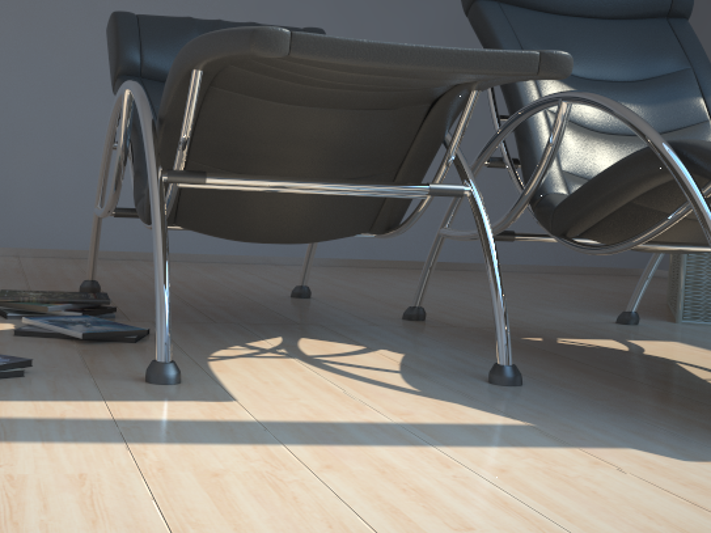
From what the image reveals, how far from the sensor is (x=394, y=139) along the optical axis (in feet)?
9.34

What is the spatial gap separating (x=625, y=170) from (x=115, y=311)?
1535 mm

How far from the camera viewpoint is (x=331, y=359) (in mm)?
2796

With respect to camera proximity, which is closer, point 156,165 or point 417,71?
point 417,71

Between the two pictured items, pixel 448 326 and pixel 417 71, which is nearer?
pixel 417 71

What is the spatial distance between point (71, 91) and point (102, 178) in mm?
1907

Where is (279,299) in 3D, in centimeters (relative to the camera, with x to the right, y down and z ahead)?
(-27, 12, 412)

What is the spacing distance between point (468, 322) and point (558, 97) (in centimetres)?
109

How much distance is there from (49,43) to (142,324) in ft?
8.44

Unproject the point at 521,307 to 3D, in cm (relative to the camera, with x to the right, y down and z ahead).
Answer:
(61, 15, 433)

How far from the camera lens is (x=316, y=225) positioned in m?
3.06

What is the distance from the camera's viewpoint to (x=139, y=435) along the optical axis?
1867 millimetres

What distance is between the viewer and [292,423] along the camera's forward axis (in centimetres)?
203

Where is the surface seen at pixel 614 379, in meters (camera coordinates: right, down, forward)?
(0.60, 0.26, 2.75)

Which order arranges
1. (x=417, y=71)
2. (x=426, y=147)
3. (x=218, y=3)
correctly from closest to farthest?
(x=417, y=71) < (x=426, y=147) < (x=218, y=3)

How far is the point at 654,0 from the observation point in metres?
3.58

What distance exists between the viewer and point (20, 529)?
134cm

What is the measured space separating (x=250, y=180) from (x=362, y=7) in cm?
338

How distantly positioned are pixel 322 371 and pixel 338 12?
3.49m

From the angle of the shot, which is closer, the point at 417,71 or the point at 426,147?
the point at 417,71

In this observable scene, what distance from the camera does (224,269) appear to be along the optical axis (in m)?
5.32

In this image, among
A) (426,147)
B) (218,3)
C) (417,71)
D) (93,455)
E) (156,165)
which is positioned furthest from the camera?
(218,3)

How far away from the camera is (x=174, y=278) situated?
186 inches
